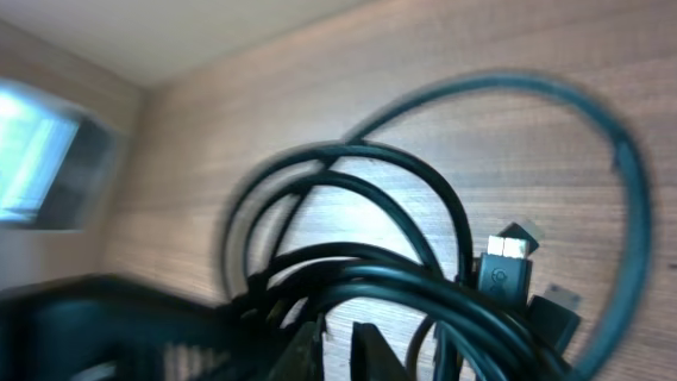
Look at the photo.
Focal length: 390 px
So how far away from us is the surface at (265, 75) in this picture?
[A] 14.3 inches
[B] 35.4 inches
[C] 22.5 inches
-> C
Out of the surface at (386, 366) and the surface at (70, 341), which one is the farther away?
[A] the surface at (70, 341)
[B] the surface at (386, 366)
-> A
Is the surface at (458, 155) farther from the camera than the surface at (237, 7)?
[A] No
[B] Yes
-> A
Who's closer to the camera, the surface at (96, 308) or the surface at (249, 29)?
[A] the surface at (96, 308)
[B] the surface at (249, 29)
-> A
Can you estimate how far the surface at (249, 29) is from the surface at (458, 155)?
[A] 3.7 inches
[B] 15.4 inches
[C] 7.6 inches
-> B
